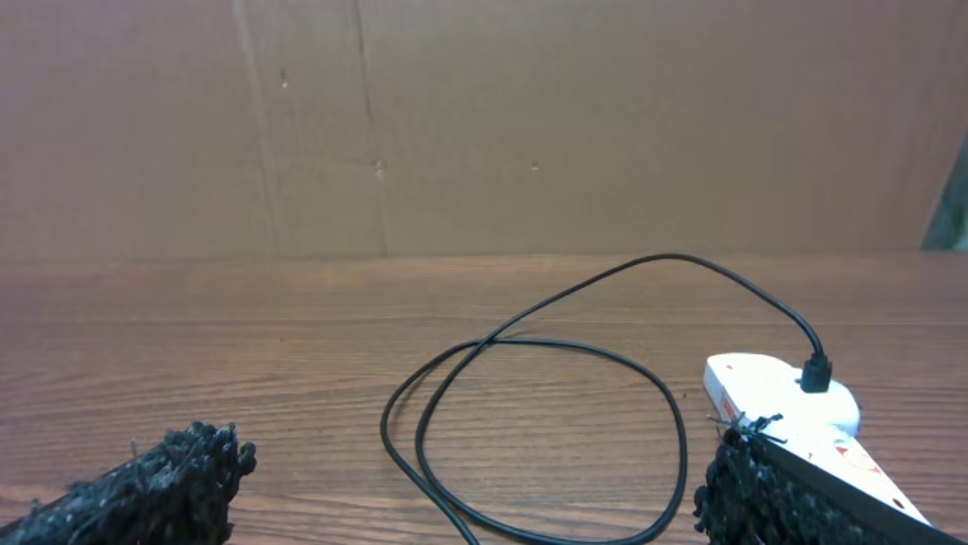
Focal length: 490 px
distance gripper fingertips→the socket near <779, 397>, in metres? 0.262 m
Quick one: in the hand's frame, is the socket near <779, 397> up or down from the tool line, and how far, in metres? down 0.115 m
